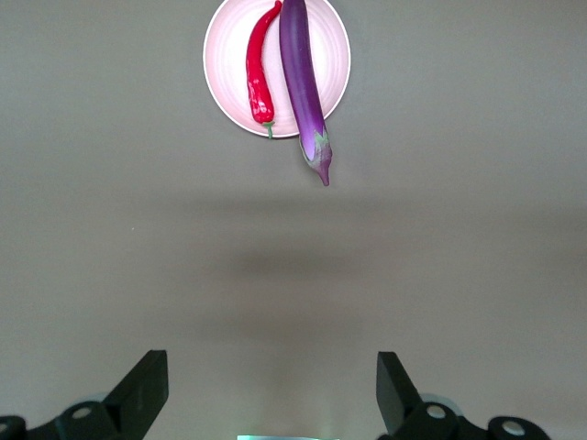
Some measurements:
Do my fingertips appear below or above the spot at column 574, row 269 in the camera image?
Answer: below
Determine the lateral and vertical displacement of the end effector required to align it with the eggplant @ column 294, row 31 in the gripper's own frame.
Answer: 1 cm right and 28 cm up
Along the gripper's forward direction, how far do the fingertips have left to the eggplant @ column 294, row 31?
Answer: 30 cm
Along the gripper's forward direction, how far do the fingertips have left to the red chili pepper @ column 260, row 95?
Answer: 34 cm
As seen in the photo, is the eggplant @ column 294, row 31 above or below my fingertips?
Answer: above
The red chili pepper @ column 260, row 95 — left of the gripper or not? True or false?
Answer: true
